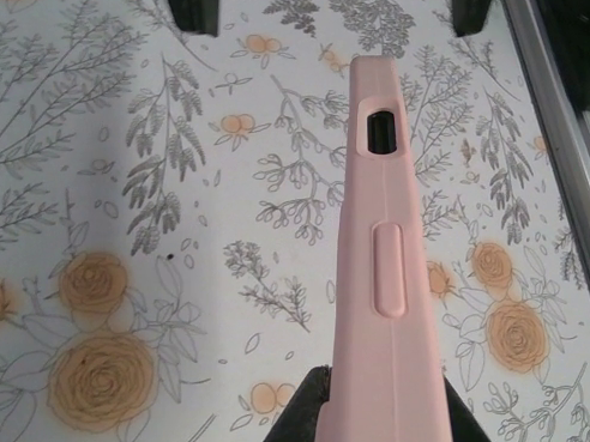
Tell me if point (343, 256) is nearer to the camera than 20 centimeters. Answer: Yes.
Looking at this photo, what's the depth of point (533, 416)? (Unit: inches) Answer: 10.1 inches.
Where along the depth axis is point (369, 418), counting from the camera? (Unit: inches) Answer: 2.3 inches.
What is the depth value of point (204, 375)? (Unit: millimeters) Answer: 230 millimeters.
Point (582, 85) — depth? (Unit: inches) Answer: 13.5 inches.
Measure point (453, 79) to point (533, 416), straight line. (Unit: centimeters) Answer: 21.0 centimeters.
